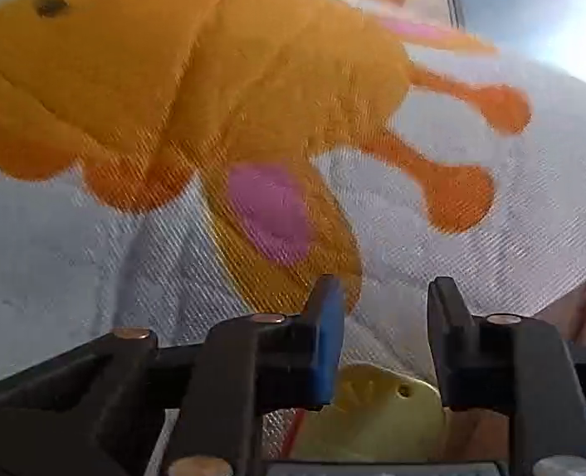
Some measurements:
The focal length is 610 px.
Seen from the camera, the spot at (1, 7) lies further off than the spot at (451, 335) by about 13 cm.
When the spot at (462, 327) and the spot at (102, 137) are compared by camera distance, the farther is the spot at (102, 137).
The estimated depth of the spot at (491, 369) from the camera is 9 cm.
